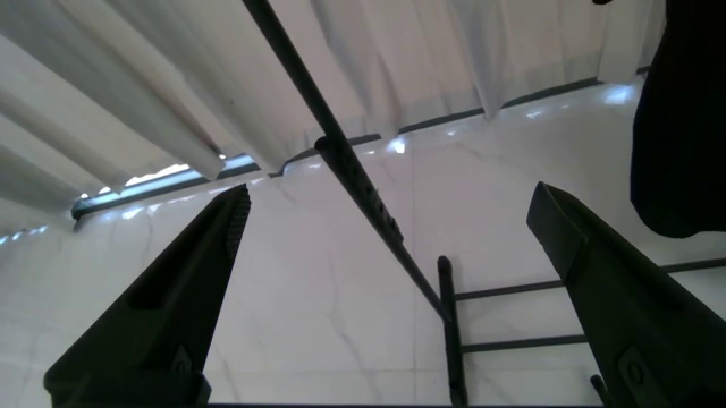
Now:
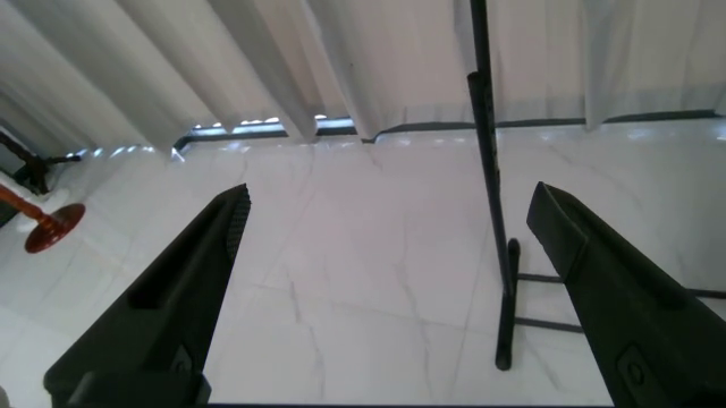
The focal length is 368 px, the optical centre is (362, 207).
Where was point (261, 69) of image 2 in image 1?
[131, 128]
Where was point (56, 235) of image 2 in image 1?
out of view
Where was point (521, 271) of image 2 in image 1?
[456, 291]
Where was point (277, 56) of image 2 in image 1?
[146, 108]
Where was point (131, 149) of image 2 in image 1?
[16, 236]
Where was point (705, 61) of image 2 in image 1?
[575, 34]
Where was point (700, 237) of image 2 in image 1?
[612, 212]
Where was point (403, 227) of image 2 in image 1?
[329, 266]
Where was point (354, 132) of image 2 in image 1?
[257, 168]
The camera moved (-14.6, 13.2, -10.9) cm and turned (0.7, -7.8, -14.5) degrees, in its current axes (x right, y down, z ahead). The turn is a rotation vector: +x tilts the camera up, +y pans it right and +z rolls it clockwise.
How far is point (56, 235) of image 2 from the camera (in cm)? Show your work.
Same point in image 1: out of view, so can't triangulate
Estimated depth ≈ 220.8 cm
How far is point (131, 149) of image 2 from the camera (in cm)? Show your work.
Same point in image 1: (16, 236)
Lens distortion: too large to triangulate
Estimated depth ≈ 269.4 cm
